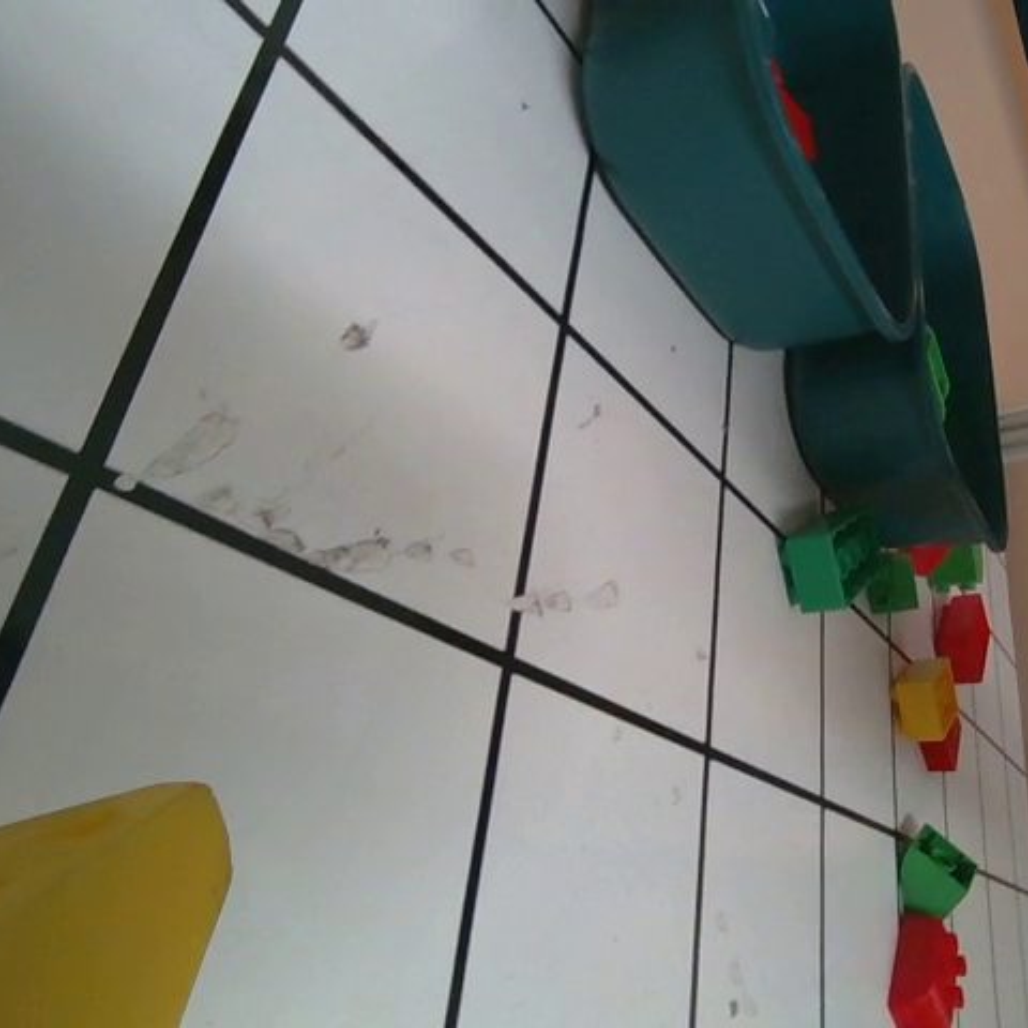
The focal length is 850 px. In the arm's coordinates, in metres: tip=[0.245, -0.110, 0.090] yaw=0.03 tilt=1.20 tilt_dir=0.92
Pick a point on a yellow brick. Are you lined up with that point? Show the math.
Yellow brick: pixel (924, 701)
Spot straight below the gripper: (209, 824)
Error right in the picture ≈ 0.373 m
Error up in the picture ≈ 0.060 m
Picture right, in the arm's axes = (cos(yaw), sin(yaw)) = (cos(0.03), sin(0.03)) = (1.000, 0.030)
Picture up, in the arm's axes = (-sin(yaw), cos(yaw)) = (-0.030, 1.000)
Move = error right × picture right + error up × picture up = 0.373 × (1.000, 0.030) + 0.060 × (-0.030, 1.000) = (0.371, 0.071) m
Goal = tip + move = (0.245, -0.110) + (0.371, 0.071) = (0.616, -0.039) m
Length of the move = √(0.371² + 0.071²) = 0.378 m
Lined up (within 0.02 m)? 0.378 ≥ 0.02, so no
